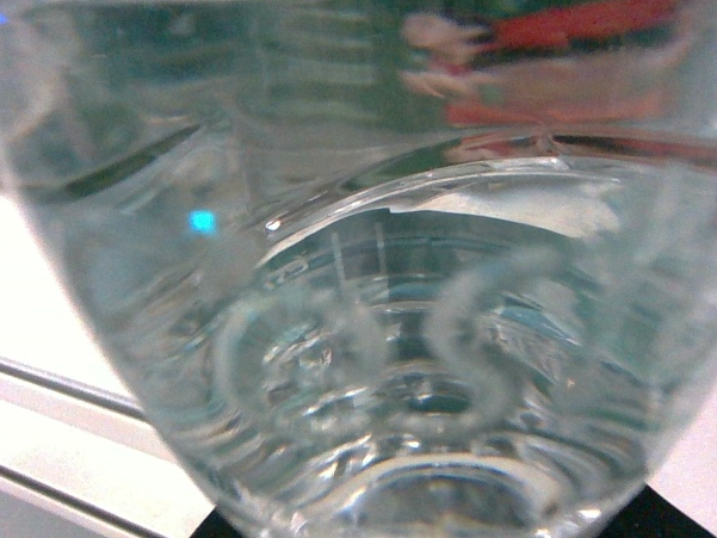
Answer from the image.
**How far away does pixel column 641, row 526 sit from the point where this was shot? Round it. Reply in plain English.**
The camera's distance to pixel column 641, row 526 comes out to 0.06 meters.

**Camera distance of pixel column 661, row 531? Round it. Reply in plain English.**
From the lens, pixel column 661, row 531 is about 0.06 meters away.

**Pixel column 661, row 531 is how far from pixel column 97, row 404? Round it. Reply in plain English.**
The estimated distance from pixel column 661, row 531 to pixel column 97, row 404 is 0.25 meters.

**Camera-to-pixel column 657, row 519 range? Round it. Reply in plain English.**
From where the picture was taken, pixel column 657, row 519 is about 0.06 meters away.

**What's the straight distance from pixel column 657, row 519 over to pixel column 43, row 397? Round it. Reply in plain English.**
In the real scene, pixel column 657, row 519 and pixel column 43, row 397 are separated by 0.28 meters, point to point.

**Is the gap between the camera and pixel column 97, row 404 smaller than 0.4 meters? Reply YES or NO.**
YES

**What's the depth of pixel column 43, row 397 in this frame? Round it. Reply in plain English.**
The camera sees pixel column 43, row 397 at a depth of 0.25 meters.

